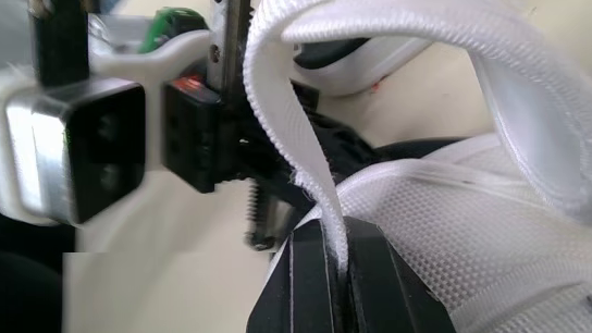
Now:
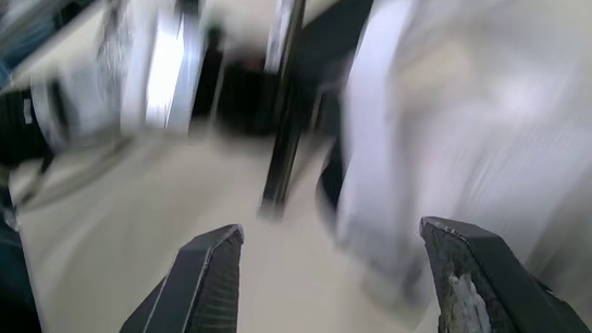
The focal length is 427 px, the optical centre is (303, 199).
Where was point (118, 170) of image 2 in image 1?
hidden
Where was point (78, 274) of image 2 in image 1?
[91, 270]
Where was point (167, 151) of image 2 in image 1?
hidden
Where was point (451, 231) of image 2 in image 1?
on the gripper
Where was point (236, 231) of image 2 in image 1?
on the gripper
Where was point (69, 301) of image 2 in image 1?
[81, 298]
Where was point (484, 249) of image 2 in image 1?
on the gripper
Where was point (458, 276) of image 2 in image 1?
on the gripper
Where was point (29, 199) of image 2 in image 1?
hidden
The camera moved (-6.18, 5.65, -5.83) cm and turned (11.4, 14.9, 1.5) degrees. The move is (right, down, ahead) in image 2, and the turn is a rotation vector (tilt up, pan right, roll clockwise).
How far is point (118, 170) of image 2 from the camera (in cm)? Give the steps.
Same point in image 1: hidden, so can't triangulate
Estimated depth ≈ 34.3 cm
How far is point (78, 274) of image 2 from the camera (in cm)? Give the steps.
Same point in image 1: (91, 270)
Lens distortion: small
Without the rotation = (91, 270) rotated by (-11.4, -14.9, -1.5) degrees = (-90, 395)
Parallax in x = -90 − 78 = -168 px
Pixels from centre = -90 − 303 = -393 px
Depth = (focal length × move right − pixels from centre × move ahead) ÷ parallax = (427 × (-6.18) − (-393) × (-5.83)) ÷ (-168) = (-2638.86 − 2291.19) ÷ (-168) = -4930.05 ÷ (-168) = 29.3 cm
